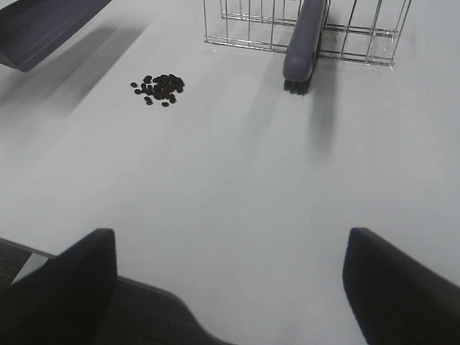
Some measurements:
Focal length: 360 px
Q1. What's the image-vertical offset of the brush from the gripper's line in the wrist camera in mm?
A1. Should be 53 mm up.

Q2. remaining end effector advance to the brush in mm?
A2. Around 268 mm forward.

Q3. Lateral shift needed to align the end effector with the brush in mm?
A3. Estimate: 76 mm to the right.

